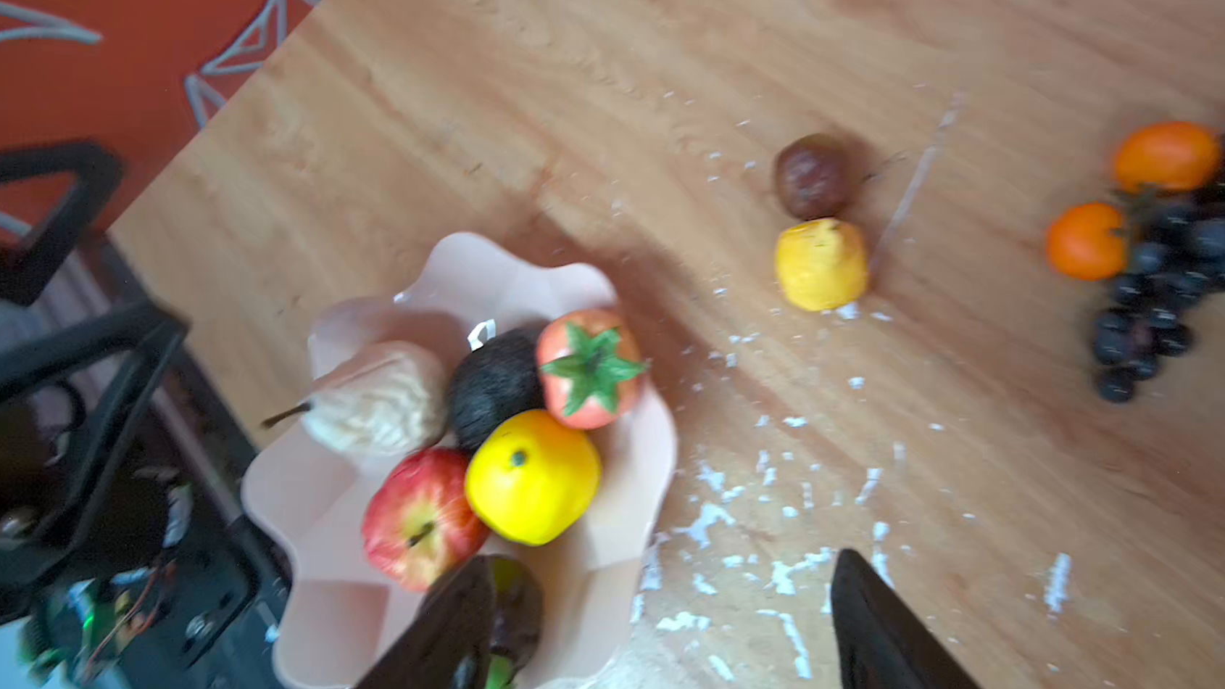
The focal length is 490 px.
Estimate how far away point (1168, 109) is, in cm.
31.6
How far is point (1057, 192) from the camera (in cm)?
31.6
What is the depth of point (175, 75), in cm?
47.9
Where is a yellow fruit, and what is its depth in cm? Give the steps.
Pixel: (533, 471)
Opposite edges: (487, 438), (580, 516)
Apparent size = √((580 - 487)² + (516 - 438)²) = 121 px
Real size ≈ 6.3 cm
Distance from the camera = focal length × real size / apparent size = 490 × 6.3 / 121 = 25.5 cm
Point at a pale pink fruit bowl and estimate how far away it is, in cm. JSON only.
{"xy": [306, 489], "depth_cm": 30.0}
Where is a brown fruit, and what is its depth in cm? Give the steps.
Pixel: (813, 162)
Opposite edges: (774, 178), (849, 175)
Apparent size = √((849 - 774)² + (178 - 175)²) = 75 px
Real size ≈ 4.5 cm
Distance from the camera = focal length × real size / apparent size = 490 × 4.5 / 75 = 29.4 cm
